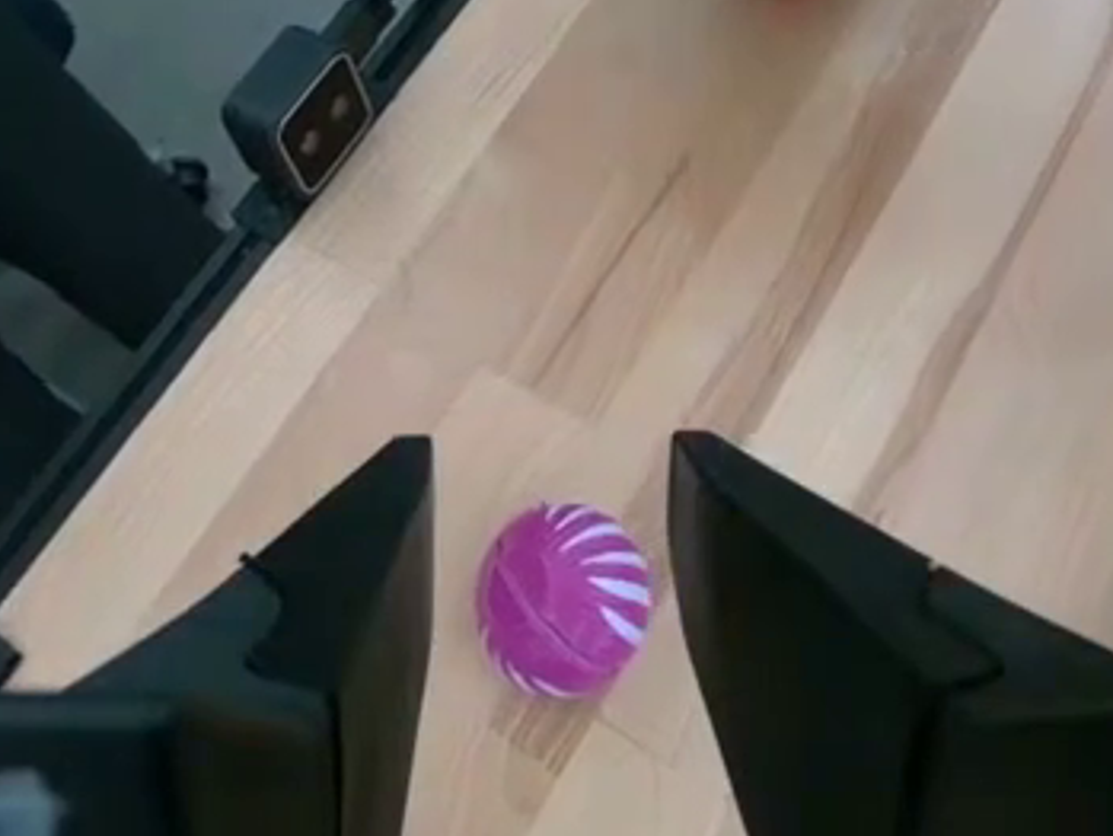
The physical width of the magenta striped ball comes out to 5 cm.
